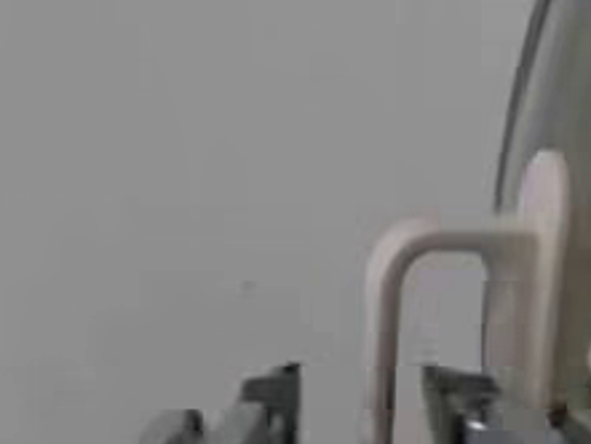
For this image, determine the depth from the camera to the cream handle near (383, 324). 24.0 centimetres.
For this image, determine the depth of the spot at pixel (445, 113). 51.9 centimetres.
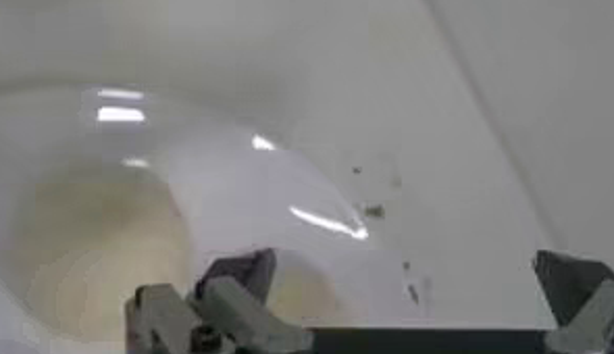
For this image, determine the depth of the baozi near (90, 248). 33.2 centimetres.
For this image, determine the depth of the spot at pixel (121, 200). 34.5 centimetres.
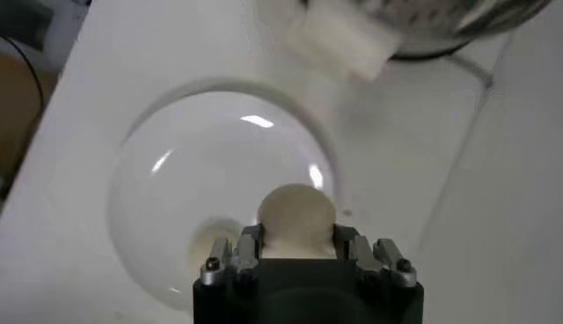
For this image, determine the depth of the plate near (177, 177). 40.7 centimetres.
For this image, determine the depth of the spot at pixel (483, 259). 54.1 centimetres.
